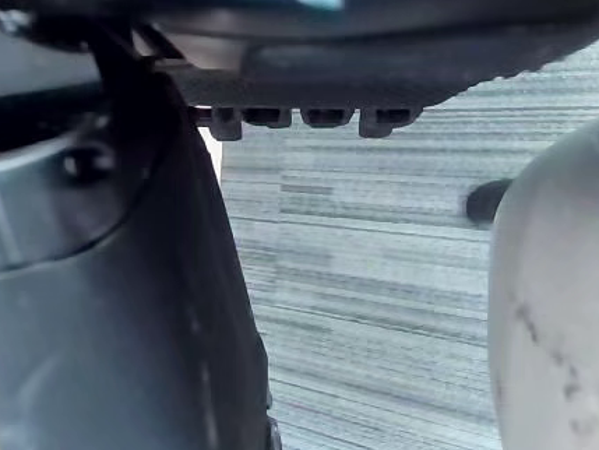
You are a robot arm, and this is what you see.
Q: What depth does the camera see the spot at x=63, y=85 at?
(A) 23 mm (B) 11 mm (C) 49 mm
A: C
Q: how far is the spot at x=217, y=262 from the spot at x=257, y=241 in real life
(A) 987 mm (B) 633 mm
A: B
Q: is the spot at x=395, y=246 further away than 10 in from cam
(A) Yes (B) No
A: A
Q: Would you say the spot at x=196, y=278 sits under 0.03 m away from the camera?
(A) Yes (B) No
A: B
